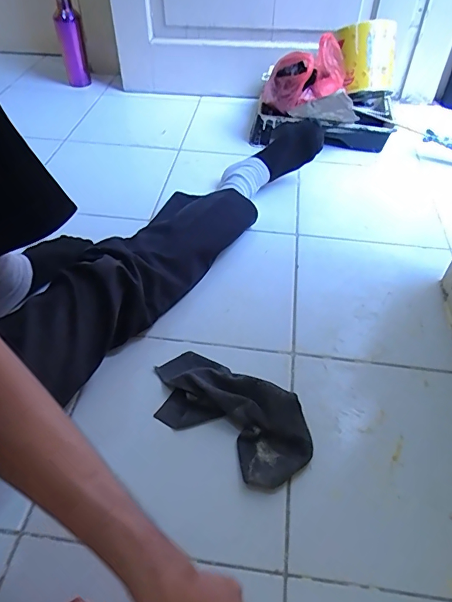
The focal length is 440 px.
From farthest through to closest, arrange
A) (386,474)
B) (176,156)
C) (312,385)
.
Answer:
(176,156) > (312,385) > (386,474)

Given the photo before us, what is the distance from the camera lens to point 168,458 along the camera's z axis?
0.573 m

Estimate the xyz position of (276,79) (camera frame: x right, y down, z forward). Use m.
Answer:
(0.115, -0.506, 1.011)

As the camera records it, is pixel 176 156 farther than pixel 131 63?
No

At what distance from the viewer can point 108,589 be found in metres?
0.471

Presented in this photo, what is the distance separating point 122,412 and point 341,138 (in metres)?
0.855

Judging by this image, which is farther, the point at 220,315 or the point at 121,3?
the point at 121,3

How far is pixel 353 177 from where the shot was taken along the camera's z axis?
1072mm

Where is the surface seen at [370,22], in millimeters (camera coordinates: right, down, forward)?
(353, -680, 1081)

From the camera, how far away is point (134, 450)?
0.576 meters

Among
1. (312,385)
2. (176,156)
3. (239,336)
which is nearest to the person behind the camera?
(312,385)

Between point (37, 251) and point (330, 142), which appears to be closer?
point (37, 251)

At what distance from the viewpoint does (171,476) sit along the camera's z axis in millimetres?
556

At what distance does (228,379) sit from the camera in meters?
0.608

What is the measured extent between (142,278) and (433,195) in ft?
2.984

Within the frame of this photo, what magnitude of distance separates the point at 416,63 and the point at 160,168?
887mm

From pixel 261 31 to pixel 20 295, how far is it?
0.976 m

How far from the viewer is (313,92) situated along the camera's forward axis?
104.8 centimetres

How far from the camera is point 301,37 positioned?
1185 mm

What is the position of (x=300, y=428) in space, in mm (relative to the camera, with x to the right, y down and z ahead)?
(96, 164, 570)

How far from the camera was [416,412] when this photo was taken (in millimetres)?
615

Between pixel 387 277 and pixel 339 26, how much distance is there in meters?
0.759

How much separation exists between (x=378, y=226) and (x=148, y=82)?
80.4cm
